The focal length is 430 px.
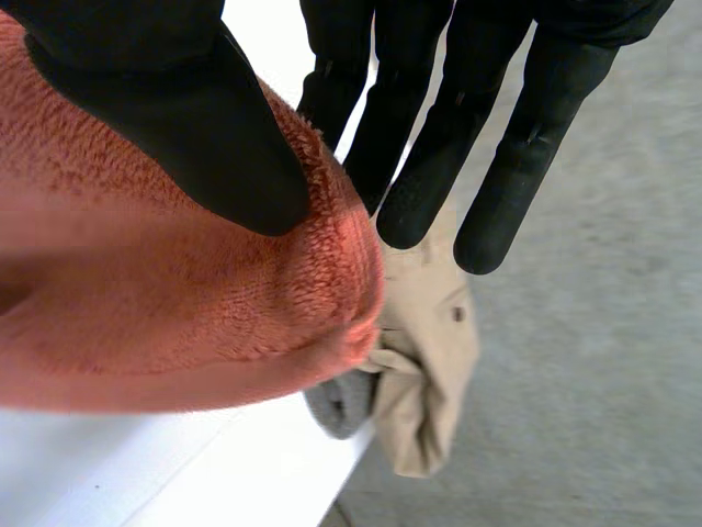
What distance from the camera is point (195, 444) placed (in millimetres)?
304

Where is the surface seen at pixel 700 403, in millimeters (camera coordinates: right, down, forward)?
(550, 224, 667)

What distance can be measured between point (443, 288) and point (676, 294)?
17.11 inches

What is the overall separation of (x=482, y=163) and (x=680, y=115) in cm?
25.4

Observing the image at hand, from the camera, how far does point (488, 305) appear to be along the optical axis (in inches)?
30.64

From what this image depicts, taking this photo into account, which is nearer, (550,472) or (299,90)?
(299,90)

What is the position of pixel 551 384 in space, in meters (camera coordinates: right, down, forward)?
(0.370, 0.227, 0.780)

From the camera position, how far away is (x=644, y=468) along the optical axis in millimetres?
756

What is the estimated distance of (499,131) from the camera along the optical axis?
0.653 m

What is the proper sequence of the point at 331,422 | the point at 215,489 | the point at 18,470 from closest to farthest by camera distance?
the point at 18,470, the point at 215,489, the point at 331,422

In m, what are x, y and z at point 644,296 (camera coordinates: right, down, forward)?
(0.448, 0.056, 0.646)

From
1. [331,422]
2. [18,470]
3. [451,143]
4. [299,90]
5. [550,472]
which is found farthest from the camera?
[550,472]

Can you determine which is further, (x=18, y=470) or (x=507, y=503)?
(x=507, y=503)

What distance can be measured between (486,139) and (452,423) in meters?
0.461

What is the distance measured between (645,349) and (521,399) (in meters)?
0.237

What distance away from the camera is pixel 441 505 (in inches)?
41.64

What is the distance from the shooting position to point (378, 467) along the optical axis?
43.96 inches

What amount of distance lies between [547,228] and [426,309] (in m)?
0.424

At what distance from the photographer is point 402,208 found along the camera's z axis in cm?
12.6

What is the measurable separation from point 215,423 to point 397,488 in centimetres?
95.1

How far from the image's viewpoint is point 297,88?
1.682 ft

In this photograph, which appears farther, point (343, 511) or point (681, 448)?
point (343, 511)

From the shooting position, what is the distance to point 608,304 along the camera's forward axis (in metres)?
0.676
